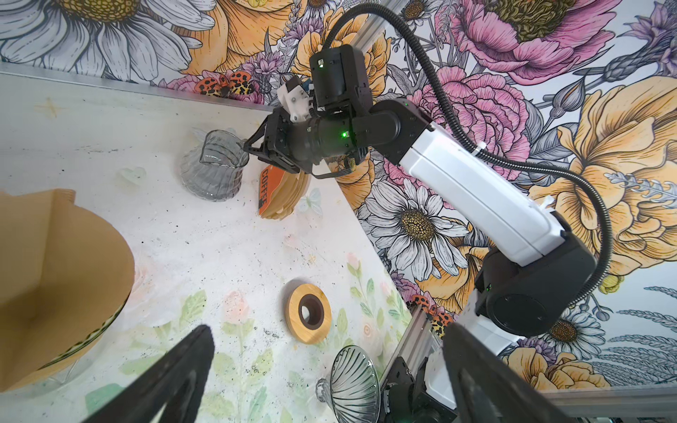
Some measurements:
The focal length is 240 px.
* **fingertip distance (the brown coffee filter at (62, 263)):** 20.8 cm
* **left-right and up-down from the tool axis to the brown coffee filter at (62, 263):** left: 19.2 cm and down: 2.6 cm
